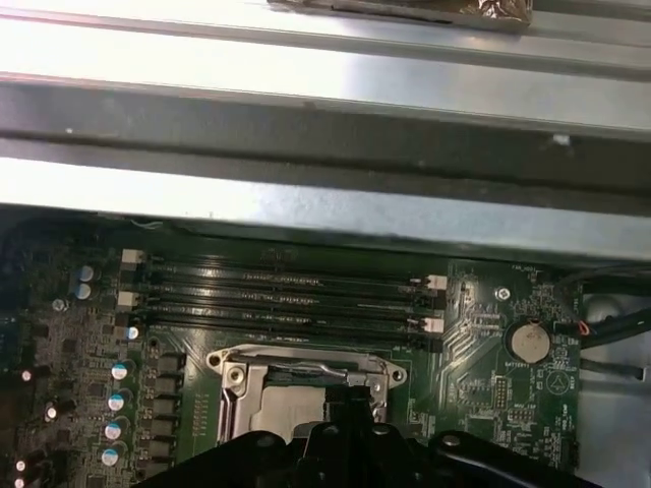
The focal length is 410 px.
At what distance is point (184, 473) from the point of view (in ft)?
0.297

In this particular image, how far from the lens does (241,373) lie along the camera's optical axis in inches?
7.85

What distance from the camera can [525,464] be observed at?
0.097 metres

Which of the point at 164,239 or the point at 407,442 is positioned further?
the point at 164,239

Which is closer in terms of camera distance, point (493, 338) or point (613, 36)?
point (493, 338)

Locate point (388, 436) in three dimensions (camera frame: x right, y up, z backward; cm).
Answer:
(1.8, -5.2, -11.0)

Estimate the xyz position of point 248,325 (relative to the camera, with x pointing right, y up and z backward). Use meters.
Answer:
(-0.038, -0.040, -0.207)

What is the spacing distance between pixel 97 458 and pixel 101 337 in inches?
2.39

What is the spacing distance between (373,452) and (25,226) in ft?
0.668

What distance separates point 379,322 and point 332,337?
26mm

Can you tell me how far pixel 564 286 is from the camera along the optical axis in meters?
0.213

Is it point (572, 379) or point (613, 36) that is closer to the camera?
point (572, 379)

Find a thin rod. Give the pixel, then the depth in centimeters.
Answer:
[306, 364], 20.4 centimeters

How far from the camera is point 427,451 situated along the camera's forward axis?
10.9 cm

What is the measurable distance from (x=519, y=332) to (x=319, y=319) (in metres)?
0.102

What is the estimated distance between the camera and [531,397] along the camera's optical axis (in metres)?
0.209

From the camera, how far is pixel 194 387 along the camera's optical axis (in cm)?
20.5

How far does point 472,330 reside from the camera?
0.210 metres
